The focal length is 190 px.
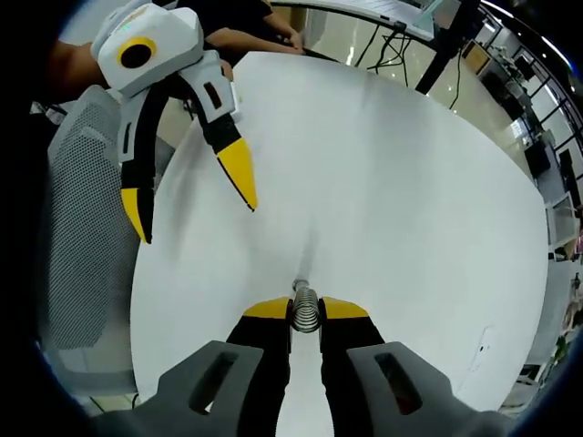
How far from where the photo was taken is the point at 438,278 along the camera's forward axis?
19.5cm

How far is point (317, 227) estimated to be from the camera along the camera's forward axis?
20.5cm

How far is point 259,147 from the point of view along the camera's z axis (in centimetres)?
22.7

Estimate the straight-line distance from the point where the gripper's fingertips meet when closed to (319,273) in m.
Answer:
0.07

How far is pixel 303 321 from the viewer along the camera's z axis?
0.09 m

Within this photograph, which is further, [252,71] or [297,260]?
[252,71]

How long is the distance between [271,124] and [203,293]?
0.739 feet

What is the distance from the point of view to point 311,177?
0.720 ft

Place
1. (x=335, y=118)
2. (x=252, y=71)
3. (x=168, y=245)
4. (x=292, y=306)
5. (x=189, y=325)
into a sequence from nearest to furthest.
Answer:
1. (x=292, y=306)
2. (x=189, y=325)
3. (x=168, y=245)
4. (x=335, y=118)
5. (x=252, y=71)

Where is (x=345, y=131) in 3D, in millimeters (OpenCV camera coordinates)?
(64, -116, 240)

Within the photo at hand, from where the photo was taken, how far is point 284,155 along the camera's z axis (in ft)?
0.74

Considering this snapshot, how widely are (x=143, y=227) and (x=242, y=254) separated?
10.5 centimetres

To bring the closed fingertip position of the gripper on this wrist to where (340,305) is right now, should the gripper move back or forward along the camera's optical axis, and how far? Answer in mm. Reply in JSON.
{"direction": "back", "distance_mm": 33}

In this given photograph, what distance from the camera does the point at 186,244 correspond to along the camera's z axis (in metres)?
0.19

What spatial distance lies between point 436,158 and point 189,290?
0.39 m

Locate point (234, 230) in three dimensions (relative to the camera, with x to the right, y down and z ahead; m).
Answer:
(-0.069, 0.015, 0.199)

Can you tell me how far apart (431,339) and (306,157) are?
0.964 feet

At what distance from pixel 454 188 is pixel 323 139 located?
220 mm

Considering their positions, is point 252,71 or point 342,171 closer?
point 342,171

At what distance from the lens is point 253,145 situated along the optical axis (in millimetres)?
227

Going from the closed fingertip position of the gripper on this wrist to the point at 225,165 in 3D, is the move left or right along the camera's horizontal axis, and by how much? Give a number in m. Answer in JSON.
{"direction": "left", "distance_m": 0.052}

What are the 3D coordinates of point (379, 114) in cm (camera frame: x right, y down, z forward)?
(12.7, -16.1, 25.5)

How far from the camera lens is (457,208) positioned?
0.729ft

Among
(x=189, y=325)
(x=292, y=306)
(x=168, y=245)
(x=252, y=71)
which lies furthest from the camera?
(x=252, y=71)

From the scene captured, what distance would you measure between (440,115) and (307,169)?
0.32 m

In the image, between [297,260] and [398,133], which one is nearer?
[297,260]

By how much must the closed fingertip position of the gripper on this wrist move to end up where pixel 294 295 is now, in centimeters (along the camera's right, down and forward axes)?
(-0.8, 1.9, 6.0)
